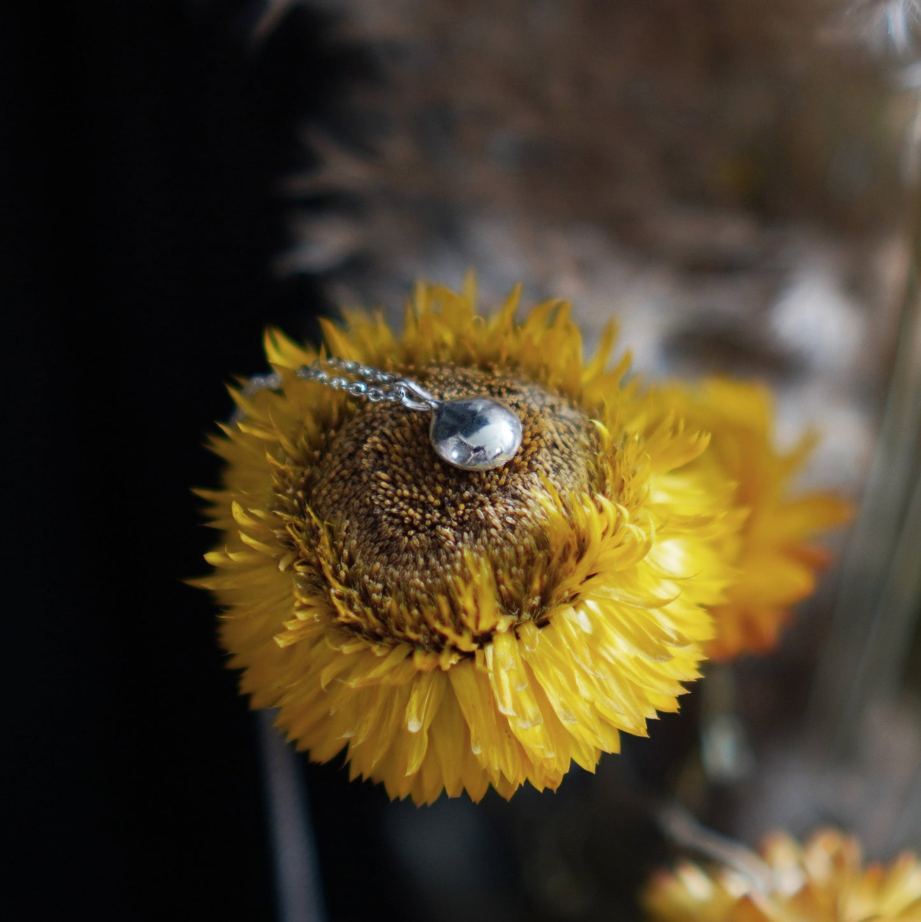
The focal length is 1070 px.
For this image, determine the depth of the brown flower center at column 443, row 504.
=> Maybe 9.1 centimetres.
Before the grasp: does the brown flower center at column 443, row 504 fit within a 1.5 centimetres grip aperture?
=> no
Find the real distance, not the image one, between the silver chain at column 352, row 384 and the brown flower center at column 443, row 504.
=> Straight line: 1.3 centimetres.
